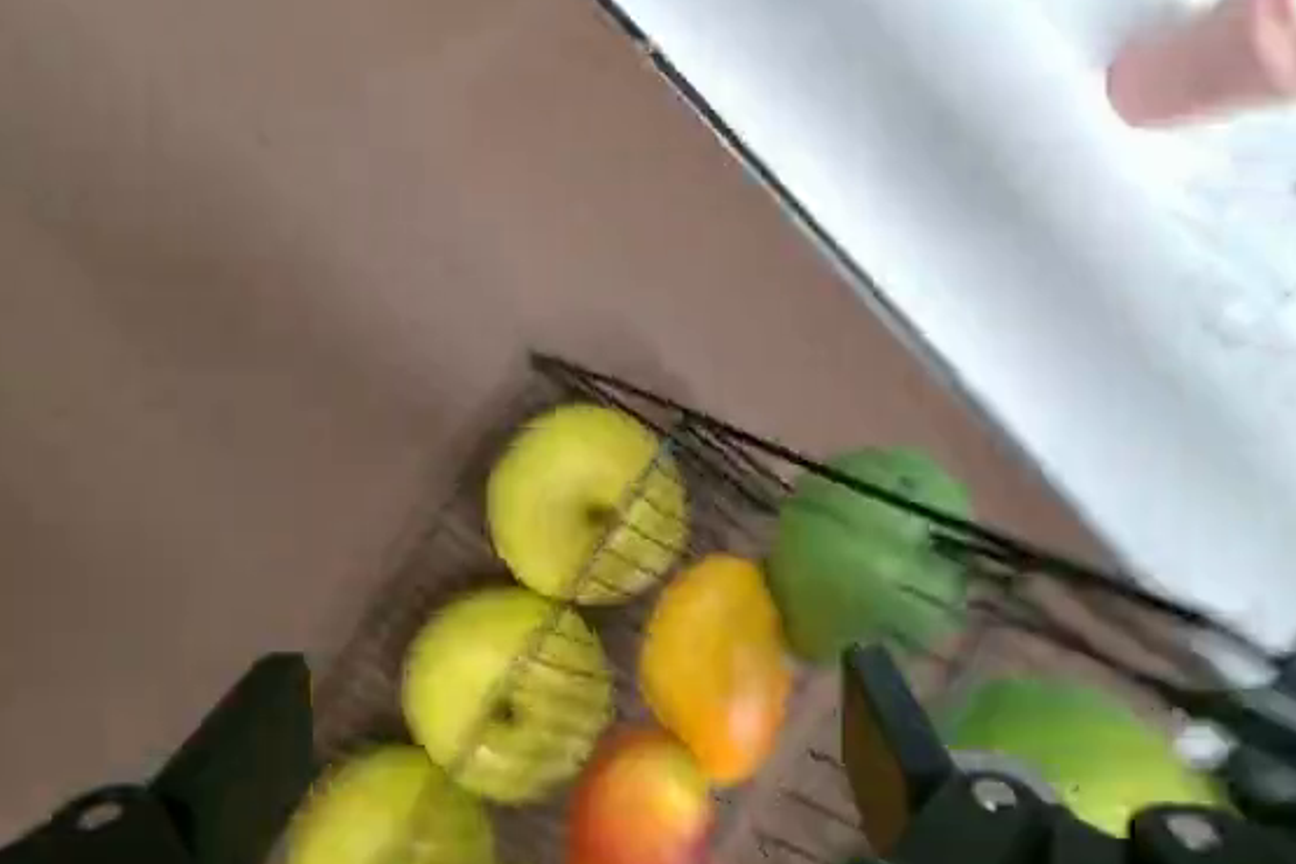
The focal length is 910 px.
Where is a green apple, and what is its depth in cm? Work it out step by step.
Position in the image: (503, 671)
Opposite edges: (437, 761), (580, 618)
Span in the image = sqrt((580 - 437)^2 + (761 - 618)^2) = 202 px
Actual span: about 10.6 cm
Depth = focal length * actual span / span in the image = 910 * 10.6 / 202 = 47.8 cm
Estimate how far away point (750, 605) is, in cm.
37.7
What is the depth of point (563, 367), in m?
0.566
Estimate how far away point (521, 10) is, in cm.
57.6
